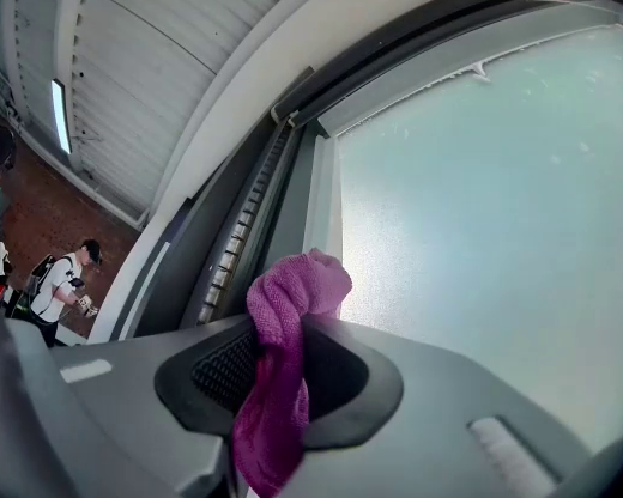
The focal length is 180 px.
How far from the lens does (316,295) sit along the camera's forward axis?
104 mm

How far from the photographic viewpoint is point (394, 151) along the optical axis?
0.195 m

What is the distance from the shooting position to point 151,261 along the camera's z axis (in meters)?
1.970

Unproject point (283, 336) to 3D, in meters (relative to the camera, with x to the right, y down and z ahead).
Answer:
(-0.014, 0.047, 0.093)

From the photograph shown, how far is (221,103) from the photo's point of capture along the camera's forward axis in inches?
35.77

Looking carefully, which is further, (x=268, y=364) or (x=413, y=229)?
(x=413, y=229)

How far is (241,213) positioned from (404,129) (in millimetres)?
229

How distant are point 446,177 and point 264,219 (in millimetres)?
174

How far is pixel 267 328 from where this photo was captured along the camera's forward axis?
0.092 meters

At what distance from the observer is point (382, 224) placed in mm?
164

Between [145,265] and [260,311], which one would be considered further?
[145,265]

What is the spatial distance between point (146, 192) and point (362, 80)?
363.5 cm

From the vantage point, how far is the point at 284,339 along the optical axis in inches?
3.65

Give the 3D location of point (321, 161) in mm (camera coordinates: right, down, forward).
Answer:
(18, -139, 268)

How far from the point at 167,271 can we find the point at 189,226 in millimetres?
45

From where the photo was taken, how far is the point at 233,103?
0.910 meters

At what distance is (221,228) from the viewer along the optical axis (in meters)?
0.162

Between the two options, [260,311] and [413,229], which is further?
[413,229]

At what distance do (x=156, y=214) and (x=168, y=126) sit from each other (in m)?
1.604

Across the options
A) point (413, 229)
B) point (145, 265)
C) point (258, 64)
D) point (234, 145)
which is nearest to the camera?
point (413, 229)

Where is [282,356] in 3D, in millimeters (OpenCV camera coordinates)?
(-15, 58, 92)

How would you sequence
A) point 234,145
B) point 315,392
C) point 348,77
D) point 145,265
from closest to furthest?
point 315,392 < point 348,77 < point 234,145 < point 145,265

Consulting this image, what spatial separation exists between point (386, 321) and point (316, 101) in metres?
0.301
